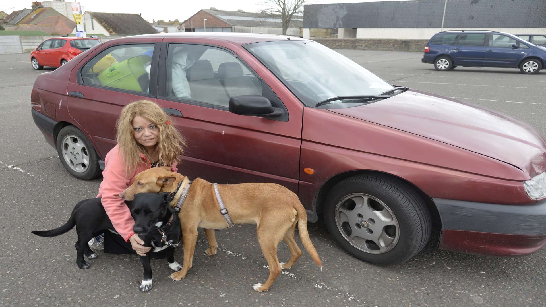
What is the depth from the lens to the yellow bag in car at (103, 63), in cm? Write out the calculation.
Edge pixels: (90, 71), (114, 57)
True size parallel to the image plane ≈ 28.6 cm
Size in the image = √((114 − 90)² + (71 − 57)²) = 28 px
Focal length ≈ 370 px
Depth = focal length × true size / size in the image = 370 × 28.6 / 28 = 377.9 cm
